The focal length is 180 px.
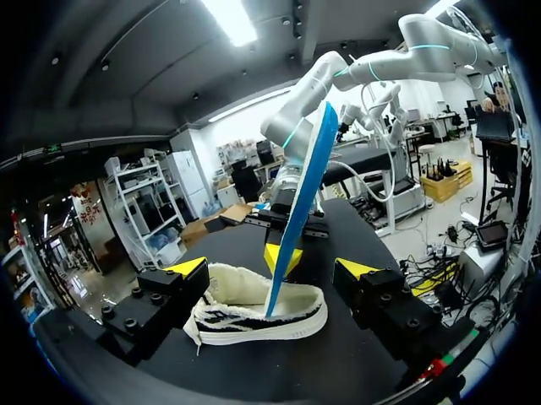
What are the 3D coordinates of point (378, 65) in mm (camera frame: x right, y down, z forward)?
(307, -384, 339)

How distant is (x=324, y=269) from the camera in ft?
1.061

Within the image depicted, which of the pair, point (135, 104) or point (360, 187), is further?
point (135, 104)

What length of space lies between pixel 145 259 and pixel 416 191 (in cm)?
402.9

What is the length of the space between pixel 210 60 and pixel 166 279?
12.944 ft

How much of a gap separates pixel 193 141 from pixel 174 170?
3.813 feet

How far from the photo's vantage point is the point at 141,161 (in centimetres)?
275.4

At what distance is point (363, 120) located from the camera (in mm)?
1148

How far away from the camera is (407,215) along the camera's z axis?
4.618ft

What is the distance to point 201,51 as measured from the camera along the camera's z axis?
7.300ft

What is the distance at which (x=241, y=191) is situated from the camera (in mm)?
3720

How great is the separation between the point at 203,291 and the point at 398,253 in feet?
4.898

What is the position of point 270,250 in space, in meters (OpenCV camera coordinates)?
(-0.002, 0.065, 0.216)

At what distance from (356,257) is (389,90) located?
1275 mm

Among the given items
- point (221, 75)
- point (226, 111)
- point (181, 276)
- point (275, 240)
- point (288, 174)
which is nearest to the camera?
point (181, 276)

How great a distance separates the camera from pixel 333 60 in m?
0.428

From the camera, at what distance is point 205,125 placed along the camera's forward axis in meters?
4.713

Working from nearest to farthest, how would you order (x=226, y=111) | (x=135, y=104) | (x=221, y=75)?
(x=135, y=104) → (x=221, y=75) → (x=226, y=111)

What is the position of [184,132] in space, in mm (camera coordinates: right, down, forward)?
(-2398, -1806, 4245)

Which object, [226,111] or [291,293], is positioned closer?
[291,293]

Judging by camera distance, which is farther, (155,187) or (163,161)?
(163,161)

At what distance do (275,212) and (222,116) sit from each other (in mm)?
5072

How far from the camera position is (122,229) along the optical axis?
2.344 m
